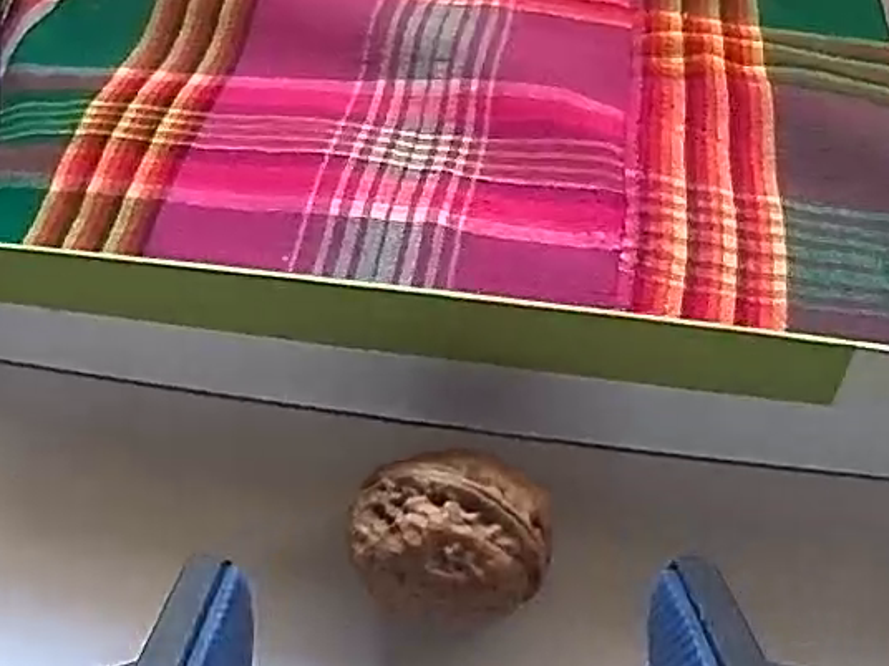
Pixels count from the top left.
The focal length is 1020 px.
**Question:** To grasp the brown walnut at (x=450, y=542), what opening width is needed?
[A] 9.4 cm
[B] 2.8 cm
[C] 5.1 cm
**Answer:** B

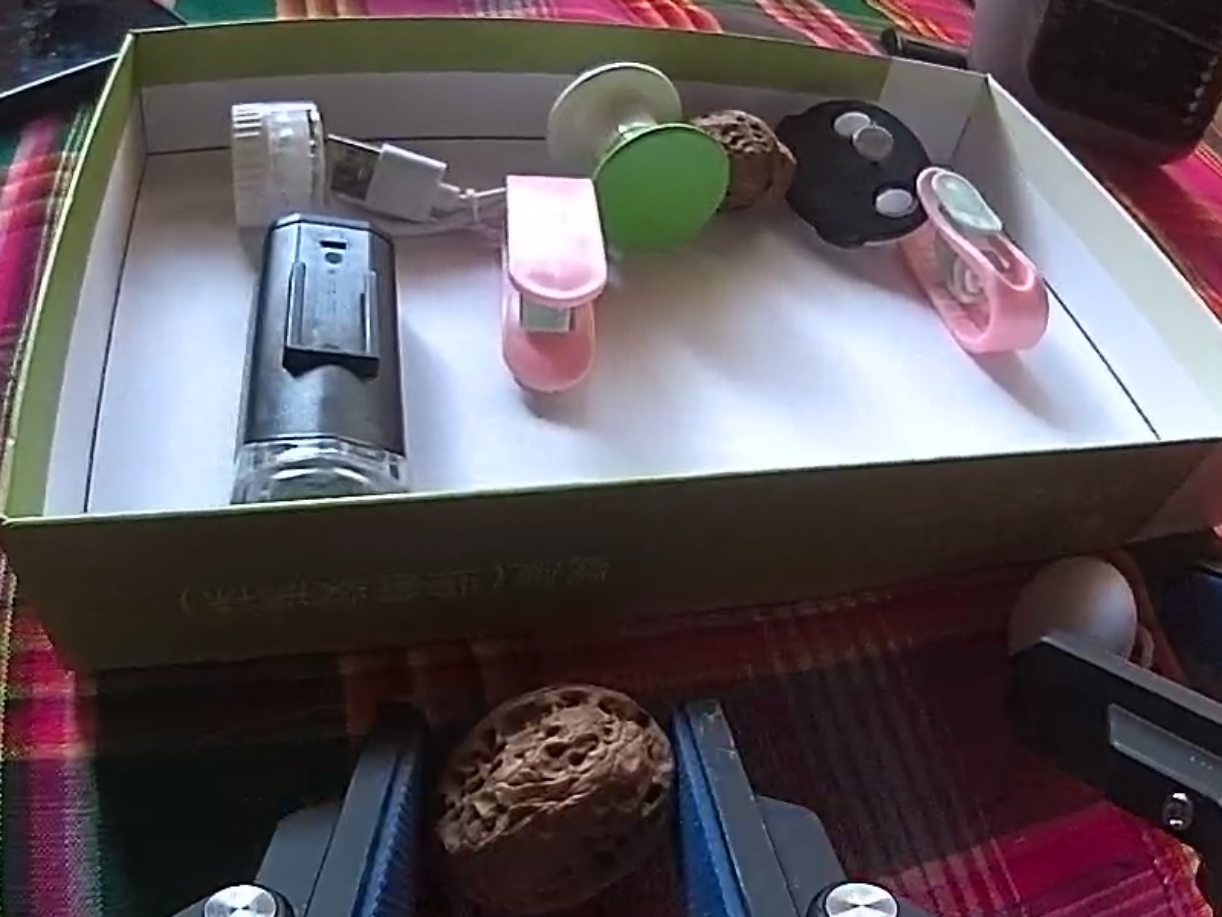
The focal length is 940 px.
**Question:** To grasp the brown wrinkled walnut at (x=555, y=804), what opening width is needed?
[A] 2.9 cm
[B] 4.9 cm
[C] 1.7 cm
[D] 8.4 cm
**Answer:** A

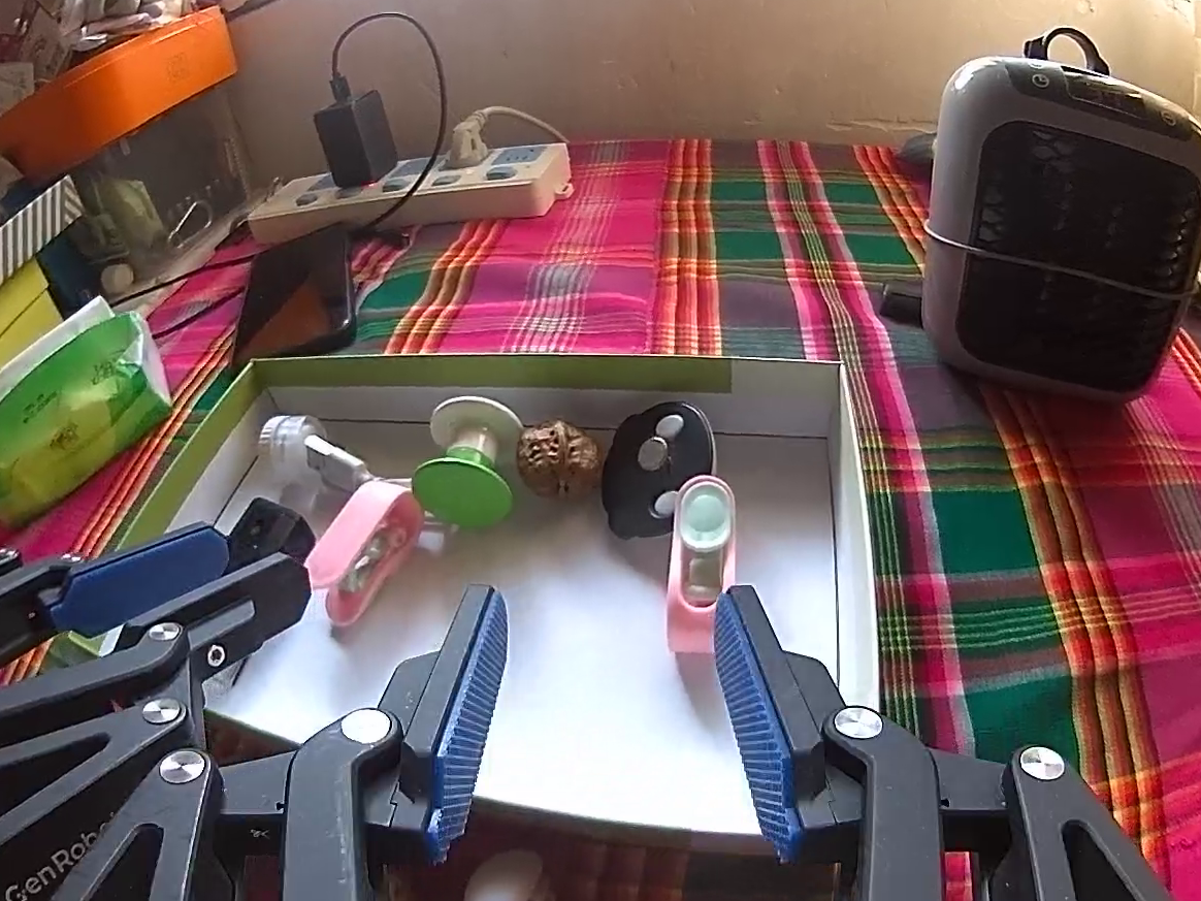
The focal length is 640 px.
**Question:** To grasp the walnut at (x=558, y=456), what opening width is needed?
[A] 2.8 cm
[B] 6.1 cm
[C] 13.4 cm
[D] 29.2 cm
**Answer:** A

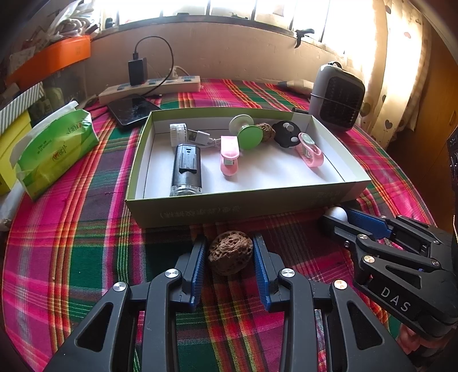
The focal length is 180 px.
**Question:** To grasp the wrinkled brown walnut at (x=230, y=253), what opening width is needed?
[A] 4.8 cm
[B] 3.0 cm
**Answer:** B

